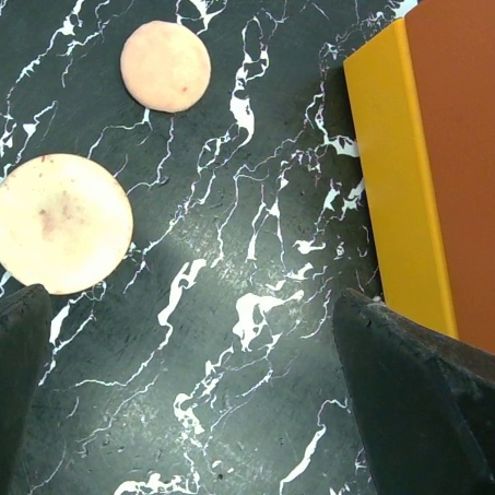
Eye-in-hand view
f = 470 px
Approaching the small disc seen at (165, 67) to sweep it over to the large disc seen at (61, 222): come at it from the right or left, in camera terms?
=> Right.
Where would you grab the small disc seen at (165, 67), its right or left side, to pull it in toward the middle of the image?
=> Right.
